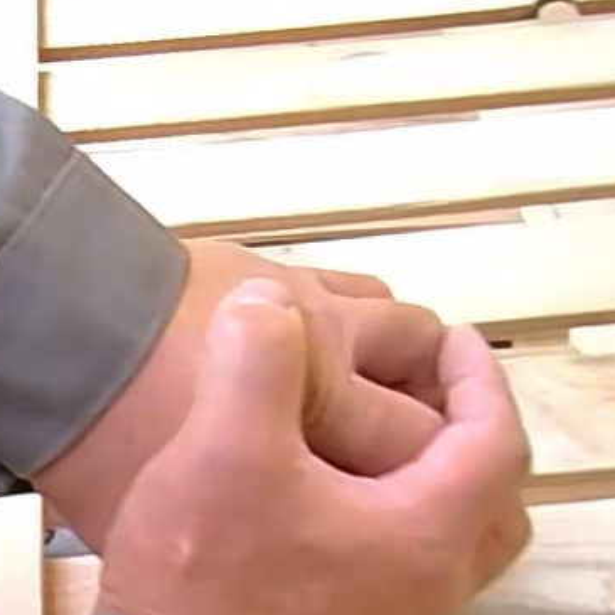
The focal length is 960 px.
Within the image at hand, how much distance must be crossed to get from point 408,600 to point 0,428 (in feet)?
0.381

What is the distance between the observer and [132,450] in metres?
0.261

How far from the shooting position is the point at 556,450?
45.9cm

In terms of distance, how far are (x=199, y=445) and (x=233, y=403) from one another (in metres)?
0.013

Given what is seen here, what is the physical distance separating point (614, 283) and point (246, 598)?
34.1cm

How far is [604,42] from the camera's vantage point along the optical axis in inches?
25.48

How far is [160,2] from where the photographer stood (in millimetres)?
650

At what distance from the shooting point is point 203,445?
0.238 m

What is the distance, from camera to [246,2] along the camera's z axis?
0.653m

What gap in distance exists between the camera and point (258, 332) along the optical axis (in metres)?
0.251

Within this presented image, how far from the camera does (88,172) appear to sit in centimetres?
28.0

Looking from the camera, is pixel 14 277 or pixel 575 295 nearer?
pixel 14 277

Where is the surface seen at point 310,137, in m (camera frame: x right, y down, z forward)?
(0.001, -0.101, 0.574)

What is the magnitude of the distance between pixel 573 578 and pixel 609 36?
377 mm

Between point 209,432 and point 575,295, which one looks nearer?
point 209,432

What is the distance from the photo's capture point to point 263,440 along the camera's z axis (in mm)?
239

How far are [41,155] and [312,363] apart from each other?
0.097 metres

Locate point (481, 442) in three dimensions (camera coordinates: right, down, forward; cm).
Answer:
(4.6, 3.6, 27.7)

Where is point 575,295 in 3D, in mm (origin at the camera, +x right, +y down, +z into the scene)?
(131, -7, 512)
